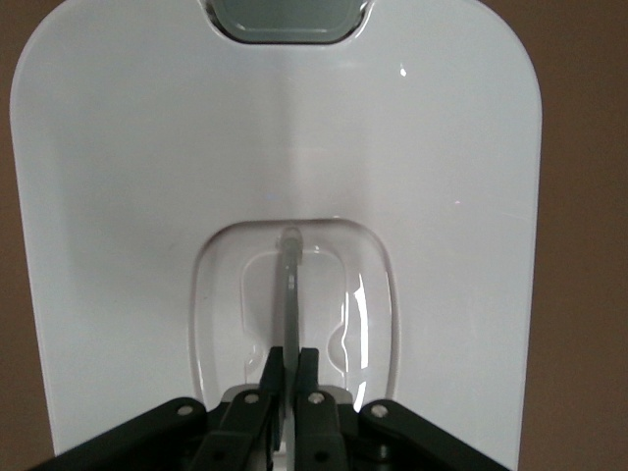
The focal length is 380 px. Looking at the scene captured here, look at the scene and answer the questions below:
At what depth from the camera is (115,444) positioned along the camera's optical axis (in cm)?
9.6

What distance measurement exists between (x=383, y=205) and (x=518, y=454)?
169 millimetres

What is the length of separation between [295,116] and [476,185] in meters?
0.087

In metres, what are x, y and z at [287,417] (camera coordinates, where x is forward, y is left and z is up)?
(0.137, 0.011, -0.064)

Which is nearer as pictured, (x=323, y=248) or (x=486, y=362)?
(x=323, y=248)

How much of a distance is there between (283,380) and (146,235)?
0.087m

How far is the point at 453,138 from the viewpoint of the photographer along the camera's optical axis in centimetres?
16.9

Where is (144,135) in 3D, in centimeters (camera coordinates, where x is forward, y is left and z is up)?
(15.7, 7.2, 4.3)

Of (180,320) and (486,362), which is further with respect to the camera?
(486,362)

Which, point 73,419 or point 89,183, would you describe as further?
point 73,419

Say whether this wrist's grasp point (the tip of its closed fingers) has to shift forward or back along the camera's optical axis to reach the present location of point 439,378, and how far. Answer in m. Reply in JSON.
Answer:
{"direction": "forward", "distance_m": 0.023}

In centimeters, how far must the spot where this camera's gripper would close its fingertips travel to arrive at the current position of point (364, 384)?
3.8

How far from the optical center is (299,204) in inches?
6.45

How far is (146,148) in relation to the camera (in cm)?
15.8

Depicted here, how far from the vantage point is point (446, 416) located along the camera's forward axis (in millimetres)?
199

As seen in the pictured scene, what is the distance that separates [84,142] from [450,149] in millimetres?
156

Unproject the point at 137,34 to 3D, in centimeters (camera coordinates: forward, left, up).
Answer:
(14.9, 7.1, 8.1)

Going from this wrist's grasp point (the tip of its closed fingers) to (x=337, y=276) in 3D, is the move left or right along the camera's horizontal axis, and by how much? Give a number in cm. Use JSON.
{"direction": "right", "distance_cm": 1.9}

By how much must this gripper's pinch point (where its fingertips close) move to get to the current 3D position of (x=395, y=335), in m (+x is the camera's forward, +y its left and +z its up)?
(0.015, -0.048, 0.017)

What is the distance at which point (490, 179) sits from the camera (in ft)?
0.567

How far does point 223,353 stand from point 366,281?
0.074m

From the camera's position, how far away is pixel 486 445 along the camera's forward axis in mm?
206

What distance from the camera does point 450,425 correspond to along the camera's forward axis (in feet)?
0.660

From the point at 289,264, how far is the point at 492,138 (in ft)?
0.349

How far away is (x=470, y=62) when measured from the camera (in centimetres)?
16.2
